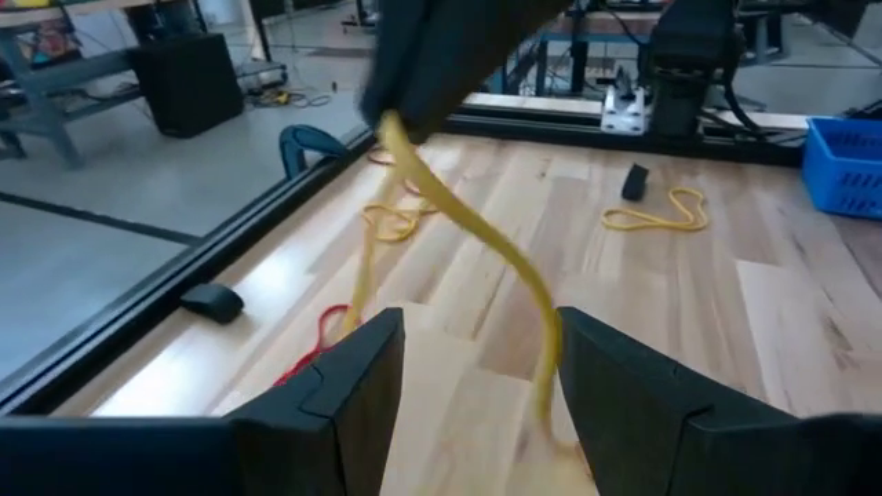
remaining gripper advance to the black tabletop frame rail? Reply in plain English.
In the gripper's forward direction, the gap from the tips to the black tabletop frame rail measures 13.5 centimeters.
which direction should the robot hand go, and how much, to face the black tabletop frame rail straight on
Reply in plain English.
The lateral and vertical move bringing the gripper in line with the black tabletop frame rail is 25.1 centimeters left and 11.0 centimeters down.
